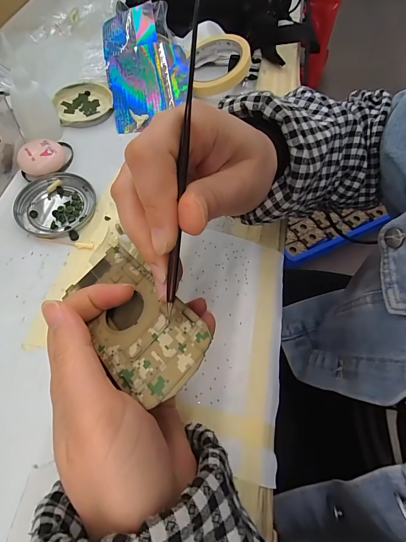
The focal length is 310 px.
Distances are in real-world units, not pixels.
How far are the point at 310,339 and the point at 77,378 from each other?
0.39 m

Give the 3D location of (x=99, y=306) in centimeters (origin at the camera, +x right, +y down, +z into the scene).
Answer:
(-5.8, 1.9, 16.7)

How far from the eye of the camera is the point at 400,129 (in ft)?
0.89

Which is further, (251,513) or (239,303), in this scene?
(239,303)

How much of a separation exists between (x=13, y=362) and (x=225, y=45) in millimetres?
463

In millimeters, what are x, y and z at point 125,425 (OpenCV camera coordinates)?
(-32, 62, 127)

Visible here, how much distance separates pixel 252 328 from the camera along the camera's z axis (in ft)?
0.88

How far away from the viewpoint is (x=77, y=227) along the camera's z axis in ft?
0.95

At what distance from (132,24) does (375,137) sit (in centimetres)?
33.4

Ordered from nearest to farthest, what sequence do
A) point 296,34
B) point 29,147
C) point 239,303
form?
point 239,303
point 29,147
point 296,34

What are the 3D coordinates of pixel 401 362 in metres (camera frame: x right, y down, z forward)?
(0.148, 0.067, 0.254)

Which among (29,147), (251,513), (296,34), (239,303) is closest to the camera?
(251,513)

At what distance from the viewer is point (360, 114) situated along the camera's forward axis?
0.29 metres

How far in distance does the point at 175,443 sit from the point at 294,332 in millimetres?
325

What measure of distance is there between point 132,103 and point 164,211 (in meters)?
0.31

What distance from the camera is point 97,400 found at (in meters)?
0.13

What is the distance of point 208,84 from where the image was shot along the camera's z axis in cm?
38.0

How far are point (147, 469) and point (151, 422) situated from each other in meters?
0.02

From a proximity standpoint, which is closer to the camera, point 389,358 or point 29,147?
point 389,358

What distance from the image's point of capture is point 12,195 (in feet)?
0.98

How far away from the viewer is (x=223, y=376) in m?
0.25

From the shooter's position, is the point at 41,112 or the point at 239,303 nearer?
the point at 239,303

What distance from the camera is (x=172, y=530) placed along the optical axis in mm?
113
